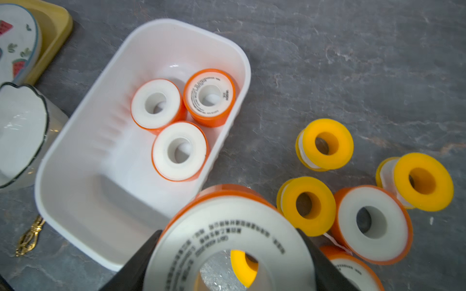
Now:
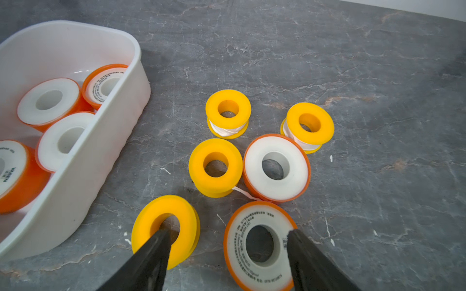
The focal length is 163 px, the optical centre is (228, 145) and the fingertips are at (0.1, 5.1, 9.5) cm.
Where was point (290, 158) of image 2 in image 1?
[389, 218]
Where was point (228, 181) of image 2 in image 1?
[319, 226]
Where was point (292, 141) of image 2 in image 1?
[394, 197]
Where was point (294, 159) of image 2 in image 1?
[394, 220]
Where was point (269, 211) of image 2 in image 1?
[357, 268]
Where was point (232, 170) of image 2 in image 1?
[324, 216]
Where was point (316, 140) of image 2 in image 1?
[427, 205]
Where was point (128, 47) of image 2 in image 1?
[234, 59]
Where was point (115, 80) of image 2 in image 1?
[210, 87]
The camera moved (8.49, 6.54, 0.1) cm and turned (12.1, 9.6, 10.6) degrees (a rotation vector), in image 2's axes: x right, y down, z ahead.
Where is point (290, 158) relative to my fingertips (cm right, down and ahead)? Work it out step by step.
Match in image 1: (389, 218)
Lens distortion: small
Corrected for the turn = (389, 218) rotated by (-12.1, -9.6, -10.6) degrees = (367, 221)
Disparity in x = 367 − 290 = 77 px
Pixels from centre = 367 − 228 = 139 px
Depth = (focal length × move right − pixels from centre × move ahead) / disparity = (163 × 8.49 − 139 × 0.1) / 77 = (1383.87 − 13.9) / 77 = 1369.97 / 77 = 17.8 cm
Right of the camera = (x − centre x) × depth / focal length = (290 − 228) × 17.8 / 163 = 6.8 cm
Down from the camera = (y − centre y) × depth / focal length = (158 − 145) × 17.8 / 163 = 1.4 cm
Offset = (right, down, depth) − fingertips = (6.8, 1.4, 17.8) − (0.1, 5.1, 9.5) = (6.7, -3.7, 8.3) cm
Would the fingertips close on that exact spot? no
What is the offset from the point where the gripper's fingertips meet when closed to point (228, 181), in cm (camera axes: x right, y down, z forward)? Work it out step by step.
Match in image 1: (319, 226)
Lens distortion: small
Corrected for the turn = (319, 226) rotated by (-12.1, -9.6, -10.6) degrees = (311, 247)
Disparity in x = 311 − 228 = 83 px
Pixels from centre = 311 − 228 = 83 px
Depth = (focal length × move right − pixels from centre × move ahead) / disparity = (163 × 8.49 − 83 × 0.1) / 83 = (1383.87 − 8.3) / 83 = 1375.57 / 83 = 16.6 cm
Right of the camera ≈ 0.0 cm
Down from the camera ≈ 3.4 cm
Offset = (right, down, depth) − fingertips = (0.0, 3.4, 16.6) − (0.1, 5.1, 9.5) = (-0.1, -1.7, 7.1) cm
Would the fingertips close on that exact spot? no
